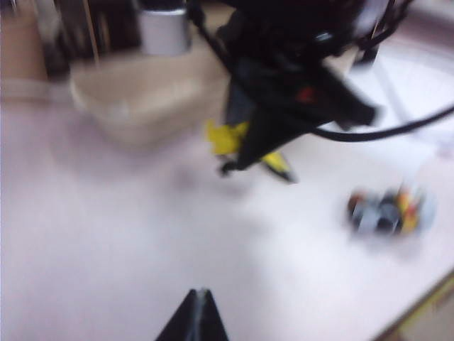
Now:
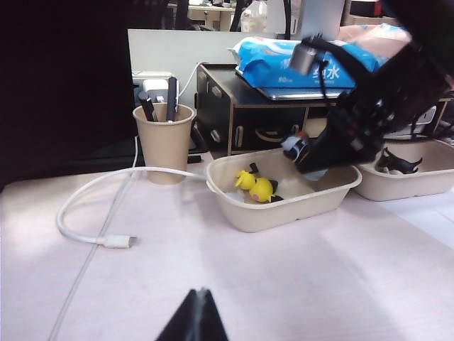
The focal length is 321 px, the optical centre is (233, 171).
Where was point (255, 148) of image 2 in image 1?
[127, 44]
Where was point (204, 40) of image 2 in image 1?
out of view
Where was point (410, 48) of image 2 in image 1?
moved
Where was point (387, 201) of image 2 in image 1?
hidden
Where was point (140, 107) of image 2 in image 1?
out of view
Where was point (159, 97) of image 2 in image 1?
out of view
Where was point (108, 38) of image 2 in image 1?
out of view
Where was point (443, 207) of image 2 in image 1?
hidden
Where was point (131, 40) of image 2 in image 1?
out of view
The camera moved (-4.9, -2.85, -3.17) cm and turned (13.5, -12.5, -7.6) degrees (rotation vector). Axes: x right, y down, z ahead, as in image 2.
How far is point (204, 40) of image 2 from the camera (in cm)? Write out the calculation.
In image 1: out of view, so can't triangulate
Depth ≈ 56.7 cm
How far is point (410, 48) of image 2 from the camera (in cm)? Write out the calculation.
In image 1: it moved, so can't triangulate
Depth ≈ 27.8 cm
